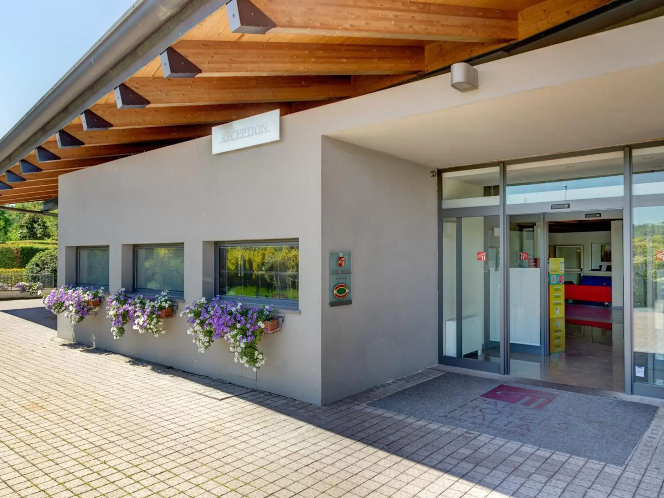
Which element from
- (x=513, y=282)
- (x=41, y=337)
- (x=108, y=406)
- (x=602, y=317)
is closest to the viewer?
(x=108, y=406)

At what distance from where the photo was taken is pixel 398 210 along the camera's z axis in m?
6.50

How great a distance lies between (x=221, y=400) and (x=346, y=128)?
11.2ft

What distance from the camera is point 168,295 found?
7.32 m

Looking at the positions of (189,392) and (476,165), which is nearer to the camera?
(189,392)

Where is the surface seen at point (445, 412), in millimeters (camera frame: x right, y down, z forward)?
(1199, 1736, 5082)

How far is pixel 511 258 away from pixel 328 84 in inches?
169

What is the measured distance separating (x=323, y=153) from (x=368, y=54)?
1.12 m

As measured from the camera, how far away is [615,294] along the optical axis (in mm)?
14819

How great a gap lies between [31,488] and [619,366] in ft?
24.7

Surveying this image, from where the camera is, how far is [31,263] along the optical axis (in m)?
19.3

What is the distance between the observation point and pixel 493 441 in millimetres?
4322

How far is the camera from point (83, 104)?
17.5 feet

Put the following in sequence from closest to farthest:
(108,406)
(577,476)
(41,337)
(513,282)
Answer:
1. (577,476)
2. (108,406)
3. (513,282)
4. (41,337)

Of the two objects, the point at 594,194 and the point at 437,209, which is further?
the point at 437,209

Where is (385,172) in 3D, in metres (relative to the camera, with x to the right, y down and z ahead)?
(0.71, -1.00, 6.30)

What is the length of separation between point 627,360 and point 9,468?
21.0 feet

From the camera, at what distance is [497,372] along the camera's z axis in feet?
22.0

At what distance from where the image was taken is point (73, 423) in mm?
4773

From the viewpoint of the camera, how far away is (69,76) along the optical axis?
194 inches

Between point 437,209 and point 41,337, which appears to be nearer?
point 437,209

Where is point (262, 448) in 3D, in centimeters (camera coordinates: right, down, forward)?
(-60, 174, 413)

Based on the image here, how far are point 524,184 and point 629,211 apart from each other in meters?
1.31
